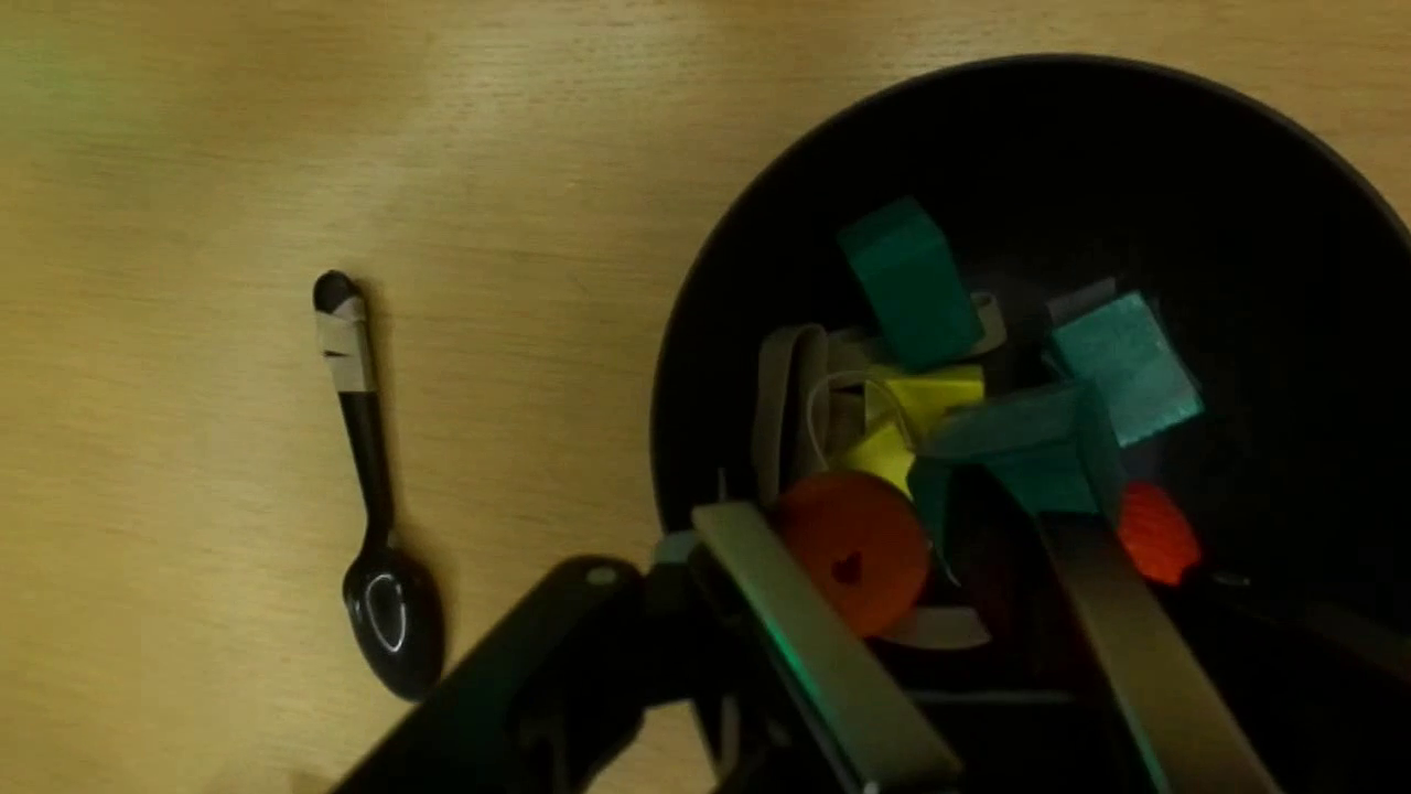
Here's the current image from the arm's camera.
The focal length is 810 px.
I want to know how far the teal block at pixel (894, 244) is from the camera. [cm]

21.0

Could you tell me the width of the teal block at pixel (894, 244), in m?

0.023

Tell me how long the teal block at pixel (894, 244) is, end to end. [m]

0.045

